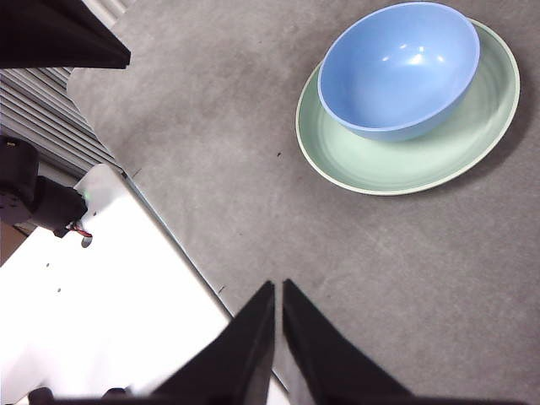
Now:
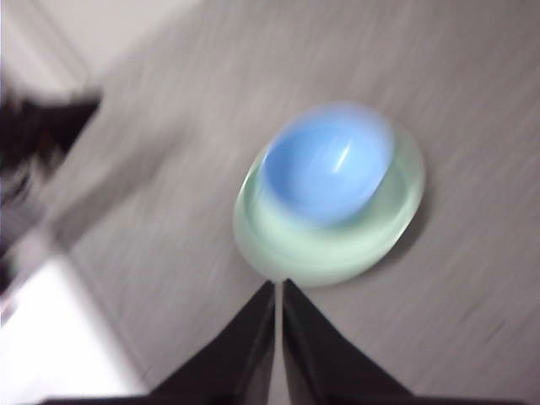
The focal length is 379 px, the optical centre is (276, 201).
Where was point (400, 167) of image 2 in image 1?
[496, 55]
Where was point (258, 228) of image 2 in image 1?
[322, 144]
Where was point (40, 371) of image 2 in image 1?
[121, 295]
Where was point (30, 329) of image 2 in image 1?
[108, 256]
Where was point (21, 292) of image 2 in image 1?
[95, 222]
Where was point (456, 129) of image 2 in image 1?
out of view
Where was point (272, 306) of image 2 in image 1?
on the gripper
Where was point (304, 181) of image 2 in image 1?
[373, 85]
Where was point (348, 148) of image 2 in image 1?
[428, 37]
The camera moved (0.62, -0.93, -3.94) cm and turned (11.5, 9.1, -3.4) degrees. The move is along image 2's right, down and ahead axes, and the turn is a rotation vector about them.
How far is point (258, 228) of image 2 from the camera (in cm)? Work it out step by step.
Match in image 1: (322, 144)
Lens distortion: small
Corrected for the turn = (322, 144) rotated by (-11.5, -9.1, 3.4) degrees = (262, 222)
Shift in y = 222 - 228 = -6 px, too small to triangulate
Depth by eye ≈ 44.1 cm
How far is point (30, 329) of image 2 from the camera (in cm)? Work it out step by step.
Match in image 1: (108, 256)
Lens distortion: small
Corrected for the turn = (108, 256) rotated by (-11.5, -9.1, 3.4) degrees = (12, 333)
Shift in x = 12 - 30 = -18 px
Pixels from centre = 12 - 276 = -264 px
Depth = (focal length × move right - pixels from centre × move ahead) / shift = (379 × 0.62 - (-264) × (-3.94)) / (-18) = (234.98 - 1040.16) / (-18) = -805.18 / (-18) = 44.7 cm
